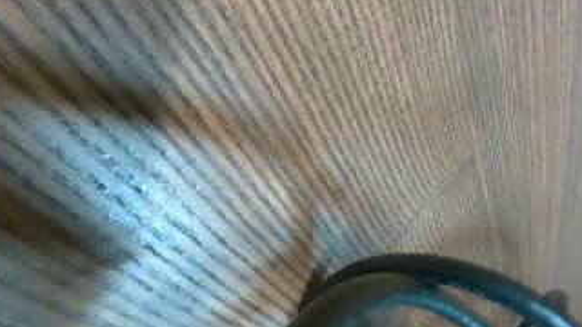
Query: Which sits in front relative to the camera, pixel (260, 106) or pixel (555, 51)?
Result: pixel (260, 106)
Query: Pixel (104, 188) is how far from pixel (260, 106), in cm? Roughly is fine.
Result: 3
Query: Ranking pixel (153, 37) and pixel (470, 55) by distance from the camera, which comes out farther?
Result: pixel (470, 55)
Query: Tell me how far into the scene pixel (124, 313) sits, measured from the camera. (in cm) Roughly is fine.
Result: 10
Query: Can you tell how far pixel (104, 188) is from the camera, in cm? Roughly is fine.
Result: 8
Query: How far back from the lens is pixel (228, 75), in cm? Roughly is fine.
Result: 9
